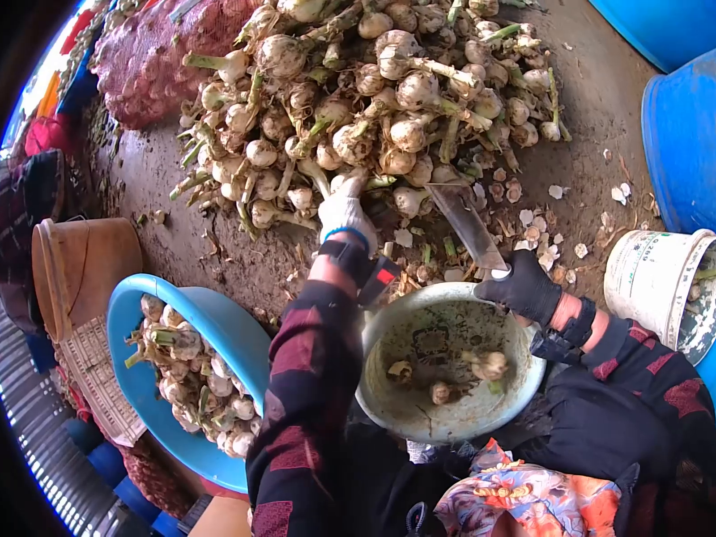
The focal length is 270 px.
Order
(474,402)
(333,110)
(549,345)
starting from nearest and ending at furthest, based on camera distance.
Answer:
(549,345), (333,110), (474,402)

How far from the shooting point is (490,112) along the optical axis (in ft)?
0.971

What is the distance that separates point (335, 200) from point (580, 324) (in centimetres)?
34.9

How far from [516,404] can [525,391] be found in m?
0.033

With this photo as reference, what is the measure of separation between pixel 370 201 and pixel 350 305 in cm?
17.0

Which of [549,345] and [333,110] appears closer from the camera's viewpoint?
[549,345]

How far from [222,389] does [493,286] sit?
0.473m

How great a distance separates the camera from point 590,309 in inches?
8.71

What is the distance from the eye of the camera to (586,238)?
403 millimetres

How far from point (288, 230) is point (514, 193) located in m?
0.431

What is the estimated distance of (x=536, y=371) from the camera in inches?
14.60

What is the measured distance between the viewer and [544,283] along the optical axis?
0.822 feet

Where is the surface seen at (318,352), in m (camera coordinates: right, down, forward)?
(-0.042, 0.085, 0.270)

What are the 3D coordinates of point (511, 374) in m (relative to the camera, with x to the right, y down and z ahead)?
(0.291, 0.208, 0.443)

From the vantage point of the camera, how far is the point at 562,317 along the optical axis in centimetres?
23.5

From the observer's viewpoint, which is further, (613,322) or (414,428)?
(414,428)

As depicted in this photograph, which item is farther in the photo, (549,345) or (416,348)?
(416,348)

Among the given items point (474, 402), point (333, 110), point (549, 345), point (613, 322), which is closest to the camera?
point (613, 322)

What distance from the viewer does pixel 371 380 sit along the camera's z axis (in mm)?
458

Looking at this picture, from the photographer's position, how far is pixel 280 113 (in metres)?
0.361

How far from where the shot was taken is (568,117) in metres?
0.367

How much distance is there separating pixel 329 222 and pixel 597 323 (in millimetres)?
353

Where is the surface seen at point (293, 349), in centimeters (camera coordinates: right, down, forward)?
(-6.9, 8.4, 27.3)
